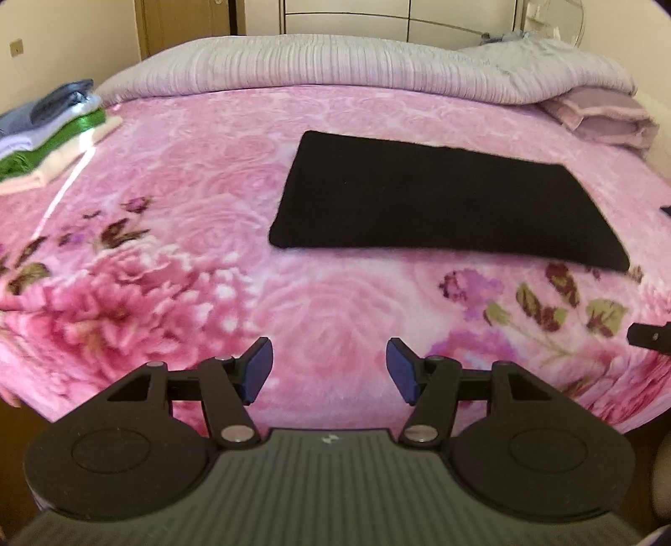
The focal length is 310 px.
Which has the larger distance to the camera, the folded black garment at [445, 202] or the pink floral blanket at [327, 303]? Reply in plain English.

That would be the folded black garment.

The folded black garment at [445, 202] is how far from pixel [341, 140]? Reply in plain English.

The distance is about 19.0cm.

How far is pixel [292, 123] from where the picture was taken? Reply in plain English.

Roughly 55.5cm from the viewpoint.

Pixel [260, 296] is how far from the camera? Reply in plain English.

It's about 23.9cm away.

Work out how far pixel [230, 397] is from the camera's viewpoint. Reply in plain English.

I'd estimate 7.5cm.

How far is pixel [341, 140] from me, looking through this camera? Reply in plain English.

It's roughly 43.0cm from the lens.

Is distance camera to pixel [192, 39] smaller than 100cm?

no

